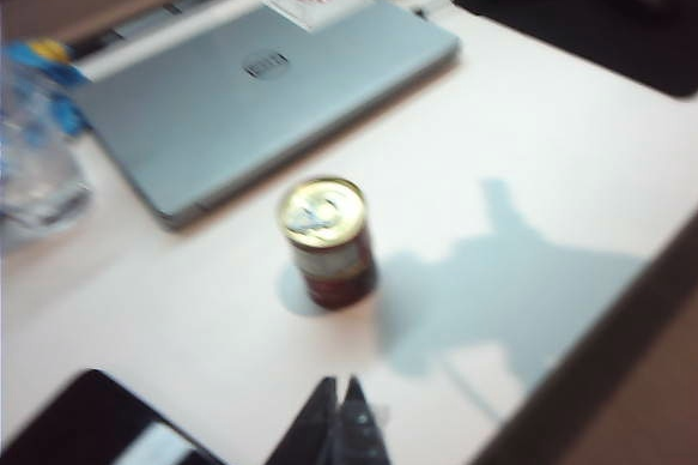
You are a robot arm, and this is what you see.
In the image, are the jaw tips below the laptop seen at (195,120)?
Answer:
Yes.
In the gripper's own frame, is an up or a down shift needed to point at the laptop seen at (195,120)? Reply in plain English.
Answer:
In the gripper frame, the vertical direction toward the laptop seen at (195,120) is down.
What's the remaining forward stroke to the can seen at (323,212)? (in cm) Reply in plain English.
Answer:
Only counting the approach direction, the can seen at (323,212) is forward of the fingertip plane by 21.6cm.
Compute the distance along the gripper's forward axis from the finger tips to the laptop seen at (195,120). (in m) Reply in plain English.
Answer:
To be level with the laptop seen at (195,120), the gripper must still advance 0.382m.
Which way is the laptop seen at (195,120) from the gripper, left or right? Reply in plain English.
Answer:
To grasp the laptop seen at (195,120), the jaws have to slide left.
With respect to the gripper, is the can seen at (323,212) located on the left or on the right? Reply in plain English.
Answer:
The lateral correction needed for the can seen at (323,212) is to the left.
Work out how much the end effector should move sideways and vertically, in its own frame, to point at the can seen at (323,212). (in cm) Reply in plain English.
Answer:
Aligning the claw with the can seen at (323,212) in the gripper frame takes 3.5cm left and 9.8cm down.
